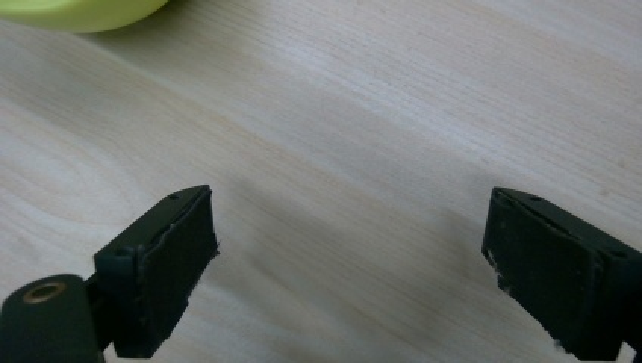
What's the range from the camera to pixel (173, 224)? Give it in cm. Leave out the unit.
7.3
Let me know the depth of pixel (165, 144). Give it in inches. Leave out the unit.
4.7
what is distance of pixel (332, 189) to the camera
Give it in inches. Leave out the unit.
4.5
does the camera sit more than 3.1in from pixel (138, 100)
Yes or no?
yes
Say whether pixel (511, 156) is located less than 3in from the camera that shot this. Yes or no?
no
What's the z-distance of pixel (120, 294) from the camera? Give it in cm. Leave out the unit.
6.0
